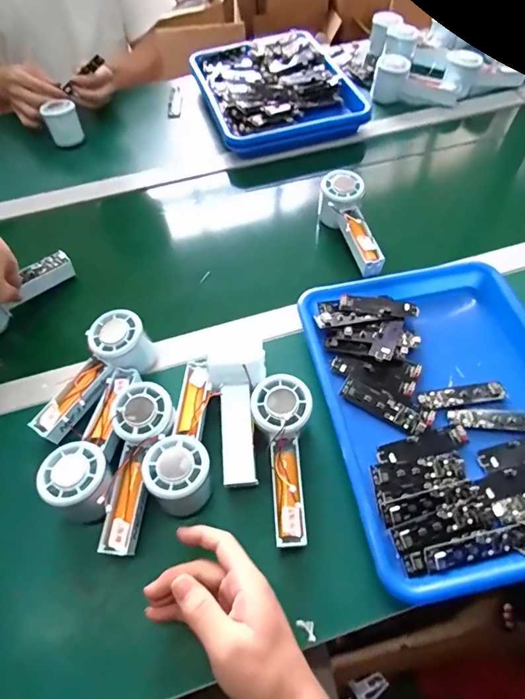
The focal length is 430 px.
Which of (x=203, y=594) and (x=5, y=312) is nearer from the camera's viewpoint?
(x=203, y=594)

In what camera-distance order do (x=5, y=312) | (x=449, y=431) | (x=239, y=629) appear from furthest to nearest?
(x=5, y=312), (x=449, y=431), (x=239, y=629)

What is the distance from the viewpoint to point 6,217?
678mm

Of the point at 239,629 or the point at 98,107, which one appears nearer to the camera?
the point at 239,629

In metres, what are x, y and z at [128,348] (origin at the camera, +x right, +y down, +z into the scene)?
(-0.141, -0.001, 0.450)

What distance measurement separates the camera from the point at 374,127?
2.518ft

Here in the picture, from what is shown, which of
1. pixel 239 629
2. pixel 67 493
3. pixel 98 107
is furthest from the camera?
pixel 98 107

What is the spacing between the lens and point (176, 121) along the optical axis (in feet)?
2.663

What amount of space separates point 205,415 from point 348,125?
0.568 metres

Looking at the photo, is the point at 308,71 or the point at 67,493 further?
the point at 308,71

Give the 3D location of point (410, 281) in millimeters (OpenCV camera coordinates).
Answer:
(185, -84, 533)

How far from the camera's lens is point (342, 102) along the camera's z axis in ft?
2.476

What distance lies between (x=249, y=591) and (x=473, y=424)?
0.277 metres

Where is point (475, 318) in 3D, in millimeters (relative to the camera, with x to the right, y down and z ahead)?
(258, -37, 518)

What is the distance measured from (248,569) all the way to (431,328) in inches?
13.54

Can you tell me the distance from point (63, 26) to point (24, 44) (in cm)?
9.2

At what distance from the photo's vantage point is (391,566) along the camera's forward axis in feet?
1.220

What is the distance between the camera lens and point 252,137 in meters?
0.693

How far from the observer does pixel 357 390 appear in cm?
46.1

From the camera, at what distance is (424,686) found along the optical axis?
2.988 ft

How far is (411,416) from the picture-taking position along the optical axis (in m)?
0.443

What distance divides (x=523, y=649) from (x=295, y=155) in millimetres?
853

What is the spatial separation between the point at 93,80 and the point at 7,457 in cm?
67.8
